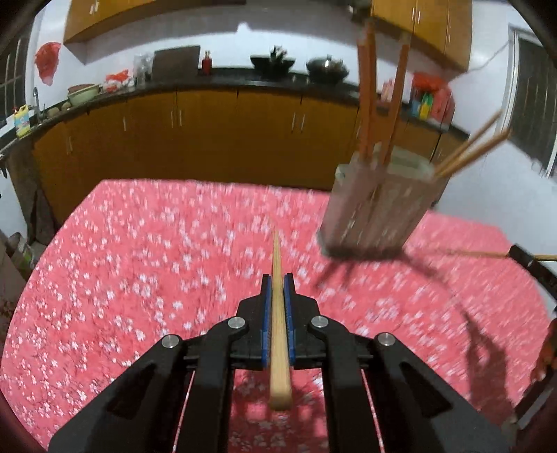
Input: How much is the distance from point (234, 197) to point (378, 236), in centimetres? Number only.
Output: 23.4
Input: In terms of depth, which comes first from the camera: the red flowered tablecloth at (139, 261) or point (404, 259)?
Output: red flowered tablecloth at (139, 261)
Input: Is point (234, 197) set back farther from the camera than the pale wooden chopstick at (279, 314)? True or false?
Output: true
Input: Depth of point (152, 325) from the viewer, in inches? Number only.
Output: 6.9
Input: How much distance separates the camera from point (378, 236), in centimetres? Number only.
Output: 26.2
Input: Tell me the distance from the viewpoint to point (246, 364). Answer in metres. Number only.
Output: 0.063
